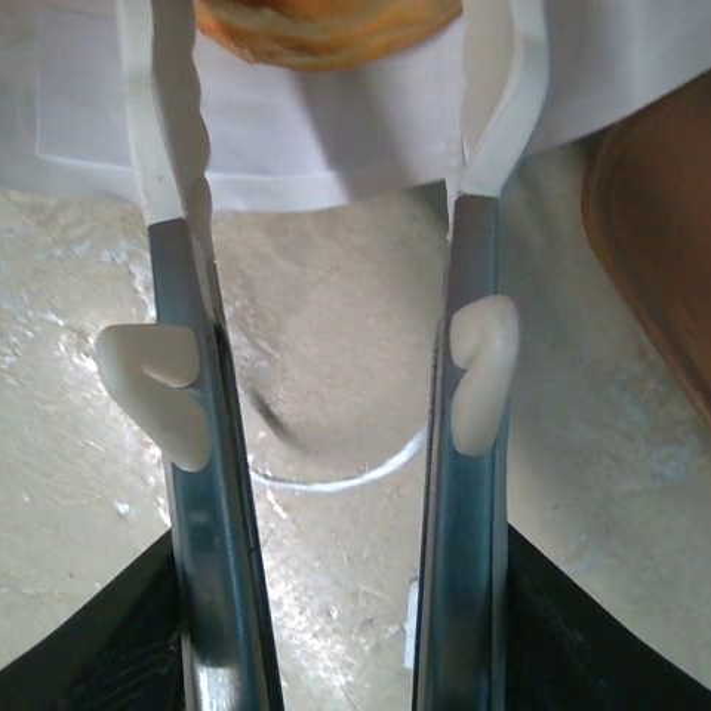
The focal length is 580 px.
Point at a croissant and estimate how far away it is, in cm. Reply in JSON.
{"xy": [323, 27], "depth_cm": 16.2}
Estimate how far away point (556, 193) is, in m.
0.18
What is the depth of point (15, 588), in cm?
21.3
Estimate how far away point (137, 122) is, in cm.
9.5
